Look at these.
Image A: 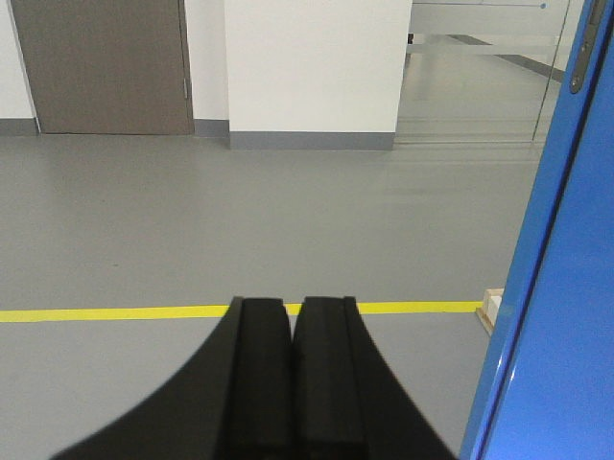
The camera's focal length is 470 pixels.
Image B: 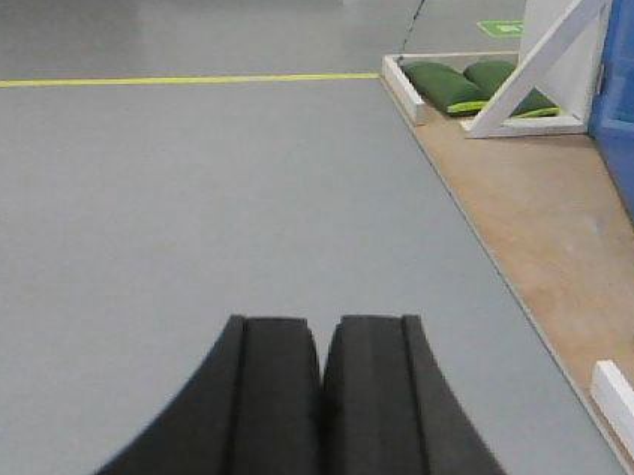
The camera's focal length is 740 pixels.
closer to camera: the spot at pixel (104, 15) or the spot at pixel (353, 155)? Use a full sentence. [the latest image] Between the spot at pixel (104, 15) and the spot at pixel (353, 155), the lens is nearest to the spot at pixel (353, 155).
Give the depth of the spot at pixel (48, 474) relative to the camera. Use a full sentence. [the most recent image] The image puts the spot at pixel (48, 474) at a depth of 4.1 feet.
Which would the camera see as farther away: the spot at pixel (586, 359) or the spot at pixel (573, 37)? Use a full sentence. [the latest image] As for the spot at pixel (586, 359) and the spot at pixel (573, 37), the farther away is the spot at pixel (573, 37).
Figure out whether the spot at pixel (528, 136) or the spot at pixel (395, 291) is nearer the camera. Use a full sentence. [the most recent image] Of the spot at pixel (395, 291) and the spot at pixel (528, 136), the one in front from the camera's view is the spot at pixel (395, 291).
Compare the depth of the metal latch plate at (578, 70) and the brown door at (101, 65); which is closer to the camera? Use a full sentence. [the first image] Of the brown door at (101, 65) and the metal latch plate at (578, 70), the one nearer the lens is the metal latch plate.
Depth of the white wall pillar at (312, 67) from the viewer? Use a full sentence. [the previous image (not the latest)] From where the picture was taken, the white wall pillar at (312, 67) is about 8.5 feet away.
